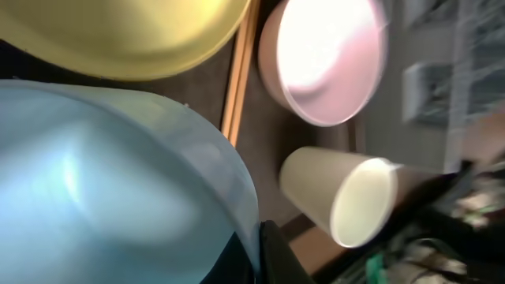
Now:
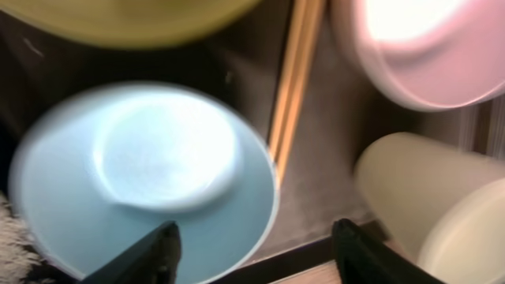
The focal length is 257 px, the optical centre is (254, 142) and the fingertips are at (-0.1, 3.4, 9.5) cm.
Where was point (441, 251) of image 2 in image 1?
[335, 215]
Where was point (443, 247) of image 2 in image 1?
[336, 212]
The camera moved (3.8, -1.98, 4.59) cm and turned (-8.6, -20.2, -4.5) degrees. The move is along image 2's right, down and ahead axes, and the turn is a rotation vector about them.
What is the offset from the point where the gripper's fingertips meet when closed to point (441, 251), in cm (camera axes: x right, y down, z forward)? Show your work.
In image 1: (335, 215)
Lens distortion: small
Corrected for the turn = (335, 215) rotated by (8.6, 20.2, 4.5) degrees = (441, 195)
Parallax in y = 195 - 251 = -56 px
Pixels from centre = 195 - 142 = 53 px
Depth = (focal length · move down - pixels from centre · move ahead) / parallax = (257 · (-1.98) - 53 · 4.59) / (-56) = (-508.86 - 243.27) / (-56) = -752.13 / (-56) = 13.4 cm
Right of the camera ≈ 9.9 cm
Down from the camera ≈ 5.7 cm
From the fingertips = (right, down, depth) - fingertips = (9.9, 5.7, 13.4) - (-0.1, 3.4, 9.5) = (10.0, 2.3, 3.9) cm
Between the fingers? no
